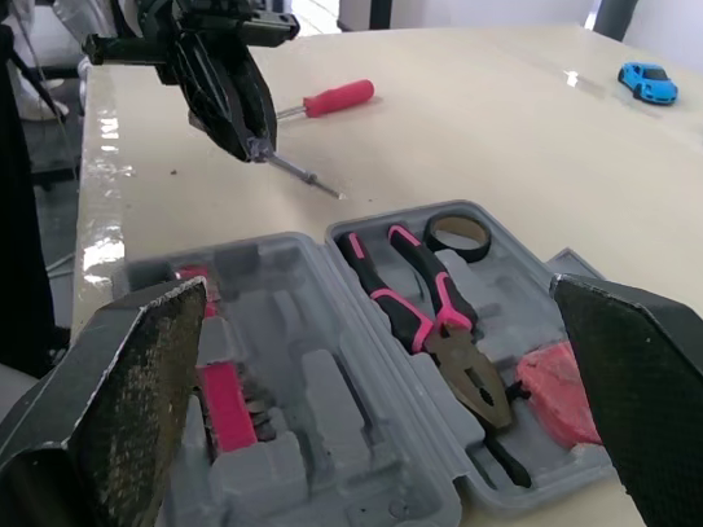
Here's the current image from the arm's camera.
- Let me know the depth of pixel (447, 302). Measure in cm. Say it as you would aloud.
- twenty-eight centimetres
- Compute the depth of pixel (205, 486) in camera coordinates. Measure in cm. Say it as you would aloud.
- twenty centimetres
- Of pixel (622, 434) and pixel (326, 99), which lies nearer to the camera?
- pixel (622, 434)
- Give the depth of pixel (324, 368) relative to the camera. Measure in cm. Say it as you would aloud.
- twenty-five centimetres
- Find the depth of pixel (348, 286). Measure in cm. Say it as you would aloud.
- twenty-nine centimetres
- What's the z-distance of pixel (506, 321) from the camera in cm? Say it as you would aloud.
- twenty-eight centimetres
